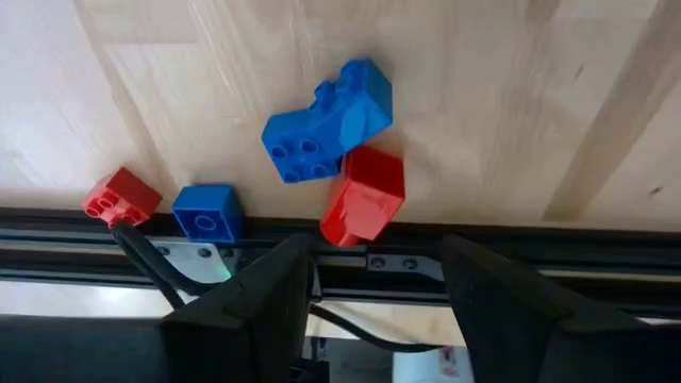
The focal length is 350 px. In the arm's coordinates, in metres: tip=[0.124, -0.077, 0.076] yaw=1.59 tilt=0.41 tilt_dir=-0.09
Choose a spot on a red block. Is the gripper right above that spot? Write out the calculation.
Red block: pixel (367, 189)
Spot straight below the gripper: (371, 112)
Offset right in the image ≈ -0.001 m
Offset up in the image ≈ -0.026 m
Image right, in the arm's axes = (cos(yaw), sin(yaw)) = (cos(1.59), sin(1.59)) = (-0.019, 1.000)
Image up, in the arm's axes = (-sin(yaw), cos(yaw)) = (-1.000, -0.019)
Move = offset right × image right + offset up × image up = -0.001 × (-0.019, 1.000) + (-0.026) × (-1.000, -0.019) = (0.026, -0.001) m
New position = tip + move = (0.124, -0.077) + (0.026, -0.001) = (0.150, -0.078) m
Length of the move = √(0.026² + (-0.001)²) = 0.026 m
Lined up (within 0.02 m)? 0.026 ≥ 0.02, so no
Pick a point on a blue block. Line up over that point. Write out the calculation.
Blue block: pixel (206, 206)
Spot straight below the gripper: (371, 112)
Offset right in the image ≈ -0.095 m
Offset up in the image ≈ -0.055 m
Image right, in the arm's axes = (cos(yaw), sin(yaw)) = (cos(1.59), sin(1.59)) = (-0.019, 1.000)
Image up, in the arm's axes = (-sin(yaw), cos(yaw)) = (-1.000, -0.019)
Move = offset right × image right + offset up × image up = -0.095 × (-0.019, 1.000) + (-0.055) × (-1.000, -0.019) = (0.057, -0.094) m
New position = tip + move = (0.124, -0.077) + (0.057, -0.094) = (0.181, -0.171) m
Length of the move = √(0.057² + (-0.094)²) = 0.110 m
Lined up already (within 0.02 m)? 0.110 ≥ 0.02, so no
